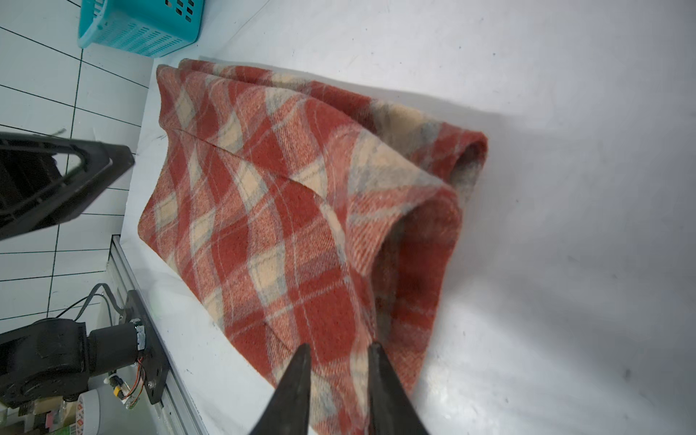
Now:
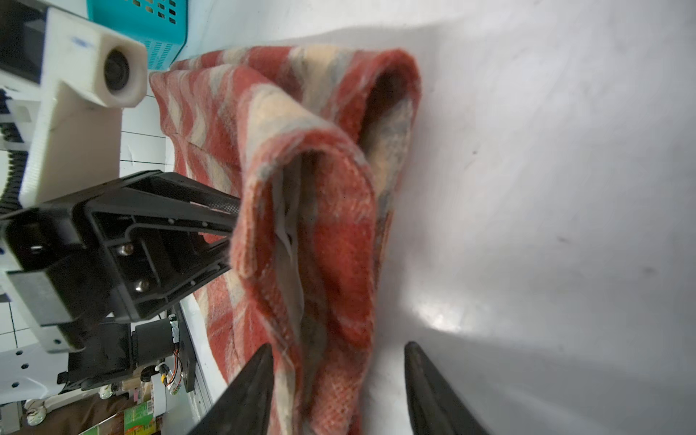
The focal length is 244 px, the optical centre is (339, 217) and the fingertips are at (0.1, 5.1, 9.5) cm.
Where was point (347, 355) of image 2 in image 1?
[414, 335]
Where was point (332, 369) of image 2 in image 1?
[399, 347]
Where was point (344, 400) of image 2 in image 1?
[415, 367]
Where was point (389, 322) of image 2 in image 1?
[442, 314]
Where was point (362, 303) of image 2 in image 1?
[435, 297]
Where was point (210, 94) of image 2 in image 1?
[264, 110]
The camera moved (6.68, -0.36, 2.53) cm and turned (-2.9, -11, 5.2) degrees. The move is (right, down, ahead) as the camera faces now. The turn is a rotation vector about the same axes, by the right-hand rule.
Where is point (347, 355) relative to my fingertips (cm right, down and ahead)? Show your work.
Same point in image 1: (414, 335)
Lens distortion: small
Corrected for the turn = (414, 335) rotated by (2.9, 11, -5.2) degrees = (478, 320)
Parallax in x = 478 - 347 = 131 px
Pixels from centre = 478 - 339 = 139 px
Depth = (focal length * move right - pixels from centre * move ahead) / parallax = (244 * 6.68 - 139 * 2.53) / 131 = (1629.92 - 351.67) / 131 = 1278.25 / 131 = 9.8 cm
Right of the camera ~ 0.3 cm
Down from the camera ~ 5.2 cm
Offset = (right, down, depth) - fingertips = (0.3, 5.2, 9.8) - (0.1, 5.1, 9.5) = (0.2, 0.1, 0.3) cm
If I closed now, would that point be between the fingertips? yes
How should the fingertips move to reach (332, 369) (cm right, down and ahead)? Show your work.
Same point in image 1: (399, 347)
Lens distortion: small
Corrected for the turn = (399, 347) rotated by (2.9, 11, -5.2) degrees = (461, 332)
Parallax in x = 461 - 332 = 129 px
Pixels from centre = 461 - 339 = 122 px
Depth = (focal length * move right - pixels from centre * move ahead) / parallax = (244 * 6.68 - 122 * 2.53) / 129 = (1629.92 - 308.66) / 129 = 1321.26 / 129 = 10.2 cm
Right of the camera ~ -0.3 cm
Down from the camera ~ 6.0 cm
Offset = (right, down, depth) - fingertips = (-0.3, 6.0, 10.2) - (0.1, 5.1, 9.5) = (-0.4, 0.9, 0.7) cm
If I closed now, would that point be between the fingertips? maybe
